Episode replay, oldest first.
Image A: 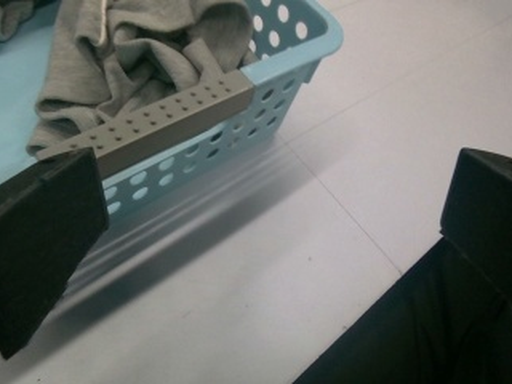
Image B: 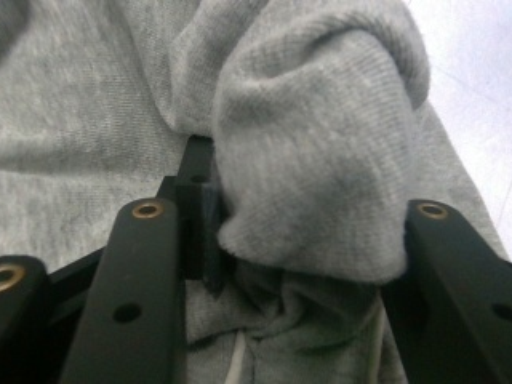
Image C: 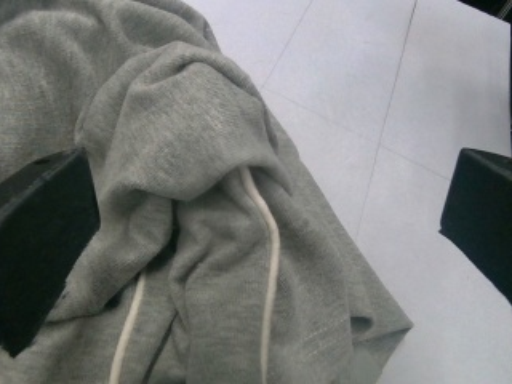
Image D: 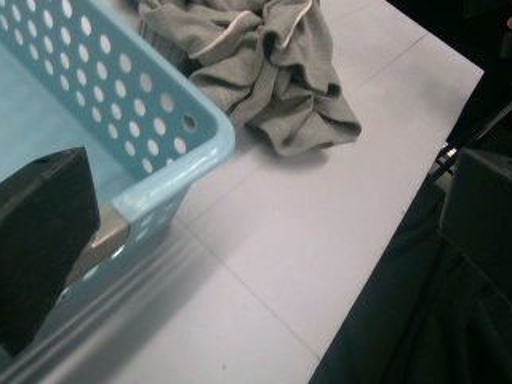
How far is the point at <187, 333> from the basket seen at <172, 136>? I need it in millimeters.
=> Roughly 99 mm
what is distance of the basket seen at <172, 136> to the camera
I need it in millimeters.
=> Roughly 170 mm
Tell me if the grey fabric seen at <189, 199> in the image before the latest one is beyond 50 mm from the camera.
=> Yep
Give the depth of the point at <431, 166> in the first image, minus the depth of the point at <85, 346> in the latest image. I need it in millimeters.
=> 94 mm
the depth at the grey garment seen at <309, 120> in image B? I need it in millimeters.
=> Roughly 71 mm
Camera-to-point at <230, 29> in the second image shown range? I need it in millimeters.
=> Roughly 96 mm
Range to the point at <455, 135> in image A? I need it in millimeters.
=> Roughly 269 mm
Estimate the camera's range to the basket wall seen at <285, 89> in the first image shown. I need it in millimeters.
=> Roughly 181 mm
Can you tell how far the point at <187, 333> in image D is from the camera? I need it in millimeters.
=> Roughly 173 mm
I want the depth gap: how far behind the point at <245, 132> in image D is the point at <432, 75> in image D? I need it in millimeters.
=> Roughly 199 mm
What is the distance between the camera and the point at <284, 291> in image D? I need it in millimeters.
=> Roughly 208 mm
